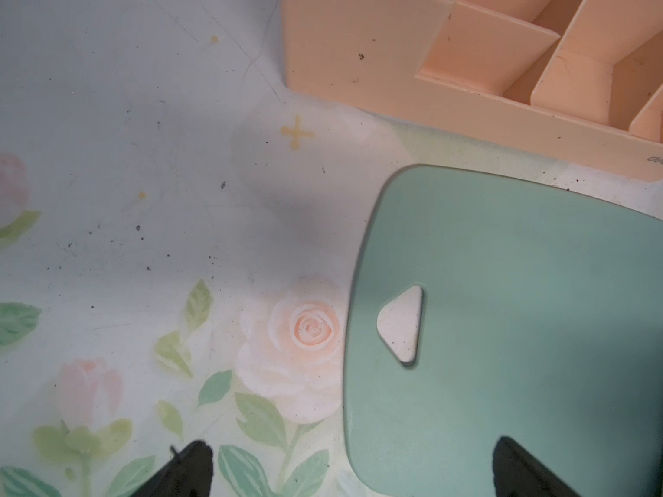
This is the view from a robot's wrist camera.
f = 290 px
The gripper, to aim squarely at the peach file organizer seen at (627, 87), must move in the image up.
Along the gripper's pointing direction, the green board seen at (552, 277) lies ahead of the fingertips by 15.1 cm.
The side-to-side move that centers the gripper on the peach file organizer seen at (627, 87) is 20.2 cm to the right.
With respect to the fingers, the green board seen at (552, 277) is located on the right.
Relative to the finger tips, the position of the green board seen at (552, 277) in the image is higher.
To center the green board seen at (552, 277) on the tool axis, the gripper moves 16.5 cm to the right and 2.9 cm down.
